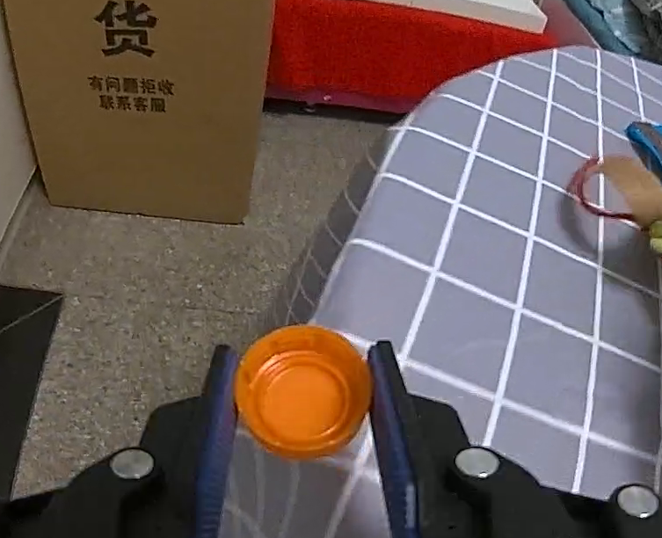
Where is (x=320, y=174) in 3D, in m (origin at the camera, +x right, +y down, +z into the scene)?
(-0.024, -0.220, 1.245)

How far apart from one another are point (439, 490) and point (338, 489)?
66 mm

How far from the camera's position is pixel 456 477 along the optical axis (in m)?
0.08

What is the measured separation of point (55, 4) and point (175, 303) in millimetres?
571

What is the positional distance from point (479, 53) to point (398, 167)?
3.705ft

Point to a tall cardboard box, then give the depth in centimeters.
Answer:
(137, 7), 71.8 centimeters

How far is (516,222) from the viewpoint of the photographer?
0.692 feet

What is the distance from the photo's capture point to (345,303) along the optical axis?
17.6cm

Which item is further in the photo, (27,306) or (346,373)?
(27,306)

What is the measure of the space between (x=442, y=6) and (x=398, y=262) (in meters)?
1.15

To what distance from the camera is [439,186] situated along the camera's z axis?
21.6 centimetres

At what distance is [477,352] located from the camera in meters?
0.17

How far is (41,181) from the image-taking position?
1.07 meters

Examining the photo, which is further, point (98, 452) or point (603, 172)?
point (98, 452)

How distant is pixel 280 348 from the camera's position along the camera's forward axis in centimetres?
11.9

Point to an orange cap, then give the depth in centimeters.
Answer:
(301, 400), 11.4 centimeters

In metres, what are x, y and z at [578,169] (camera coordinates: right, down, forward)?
(0.122, -0.047, 0.243)

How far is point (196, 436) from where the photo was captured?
91 mm

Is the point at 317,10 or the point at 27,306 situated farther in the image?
the point at 317,10
